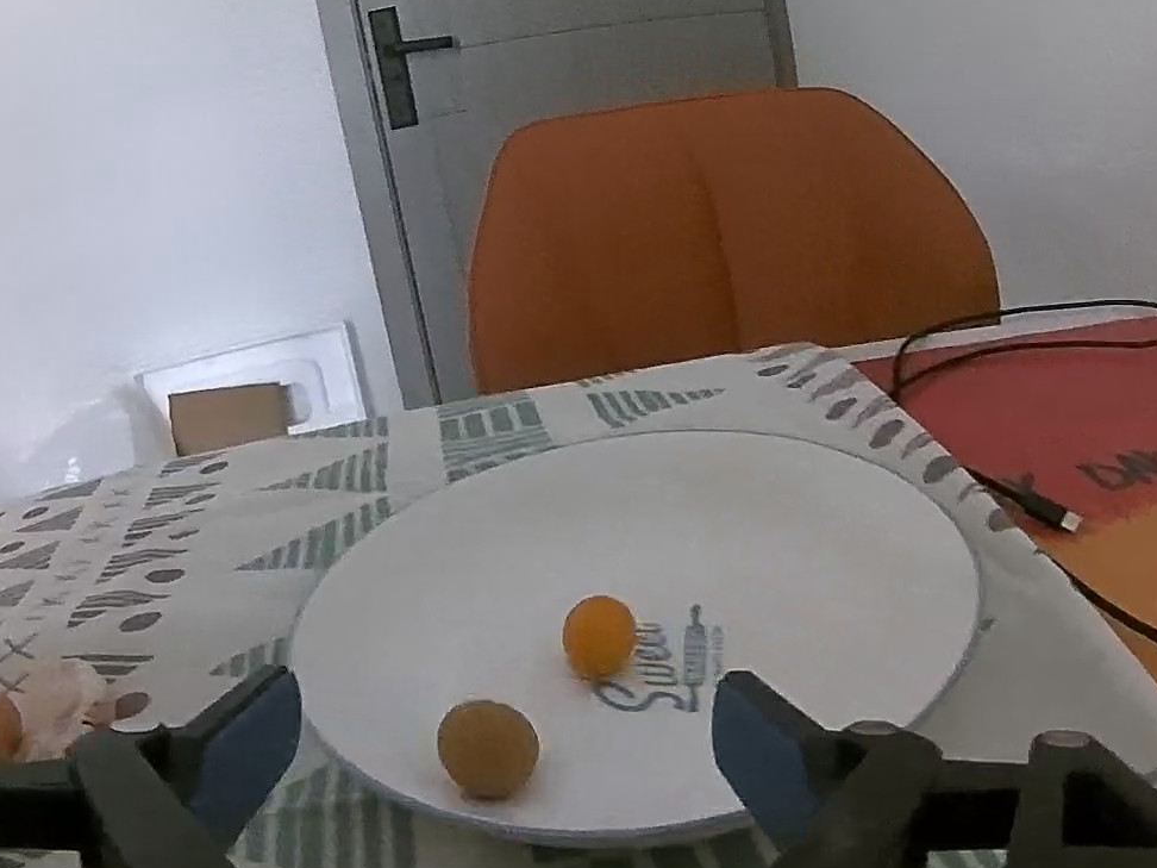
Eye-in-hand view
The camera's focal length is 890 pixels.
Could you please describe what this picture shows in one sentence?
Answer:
A gripper's two fingers reach toward a round white board or plate holding an orange ball-like object and a brownish round object, on a patterned tablecloth with an orange chair and a grey door behind.
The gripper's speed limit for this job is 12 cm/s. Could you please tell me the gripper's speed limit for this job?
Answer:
12 cm/s
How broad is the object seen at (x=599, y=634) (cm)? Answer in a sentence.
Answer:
That'd be about 2.4 cm.
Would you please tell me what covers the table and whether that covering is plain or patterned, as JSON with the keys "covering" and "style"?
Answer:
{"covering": "tablecloth", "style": "patterned"}
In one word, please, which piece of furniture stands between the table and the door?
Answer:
Chair
